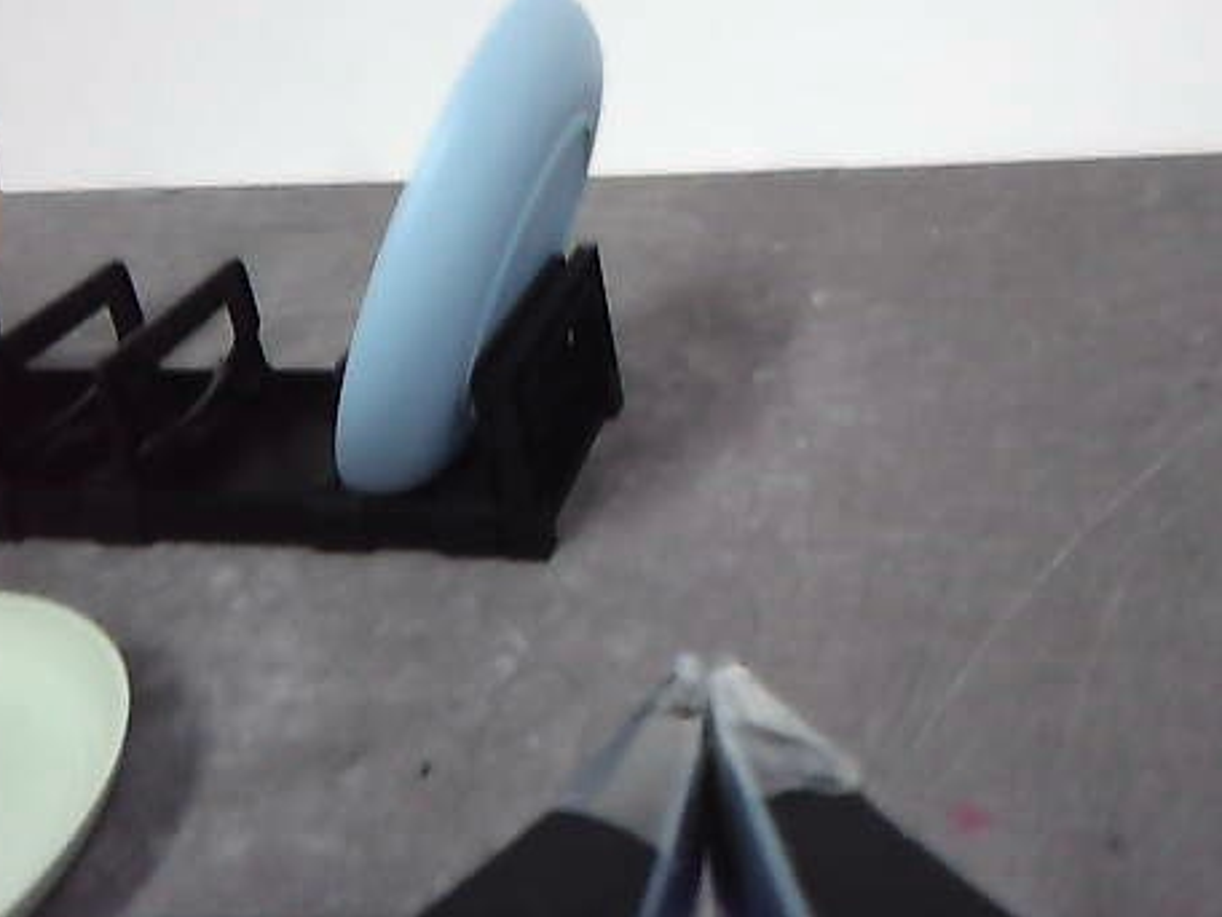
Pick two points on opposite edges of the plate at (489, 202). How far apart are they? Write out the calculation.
Real span ≈ 17.7 cm
Edge pixels: (350, 486), (586, 14)
Apparent span = √((586 − 350)² + (486 − 14)²) = 528 px
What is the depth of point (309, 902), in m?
0.324
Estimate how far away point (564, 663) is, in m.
0.396
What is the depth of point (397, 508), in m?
0.447
